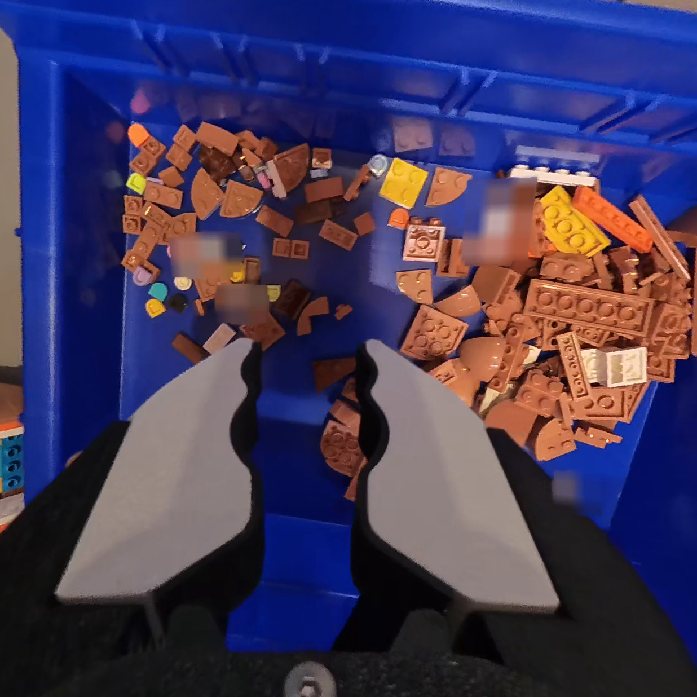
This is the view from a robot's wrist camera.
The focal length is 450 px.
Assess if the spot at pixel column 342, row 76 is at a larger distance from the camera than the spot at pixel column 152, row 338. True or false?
false
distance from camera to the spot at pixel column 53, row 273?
Close to 6.5 inches.
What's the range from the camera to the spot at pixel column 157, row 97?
That's 6.8 inches.
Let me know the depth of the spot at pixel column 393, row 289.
Close to 8.5 inches.
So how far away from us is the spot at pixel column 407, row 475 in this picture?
Roughly 3.3 inches.
